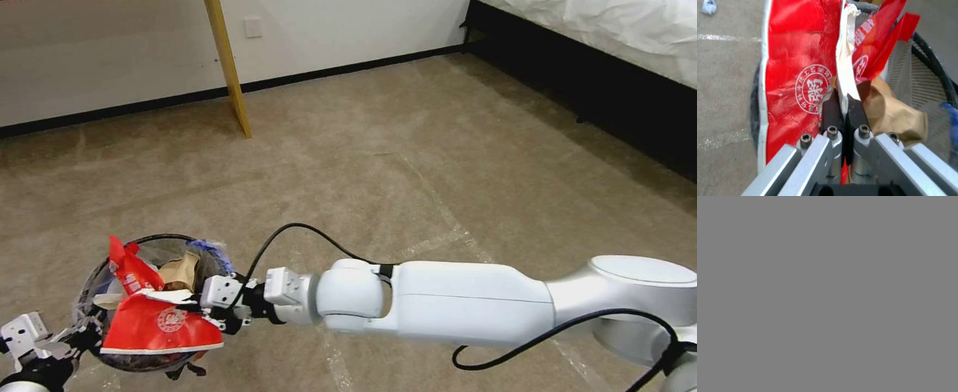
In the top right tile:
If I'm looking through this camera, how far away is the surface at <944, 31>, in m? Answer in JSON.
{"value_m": 1.226}
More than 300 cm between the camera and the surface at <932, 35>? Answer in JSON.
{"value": false}
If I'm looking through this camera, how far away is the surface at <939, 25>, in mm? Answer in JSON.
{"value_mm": 1259}
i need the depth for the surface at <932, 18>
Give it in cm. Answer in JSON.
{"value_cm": 129.9}
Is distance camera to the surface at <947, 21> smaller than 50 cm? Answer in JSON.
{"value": false}
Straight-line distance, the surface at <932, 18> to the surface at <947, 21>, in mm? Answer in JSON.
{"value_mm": 129}
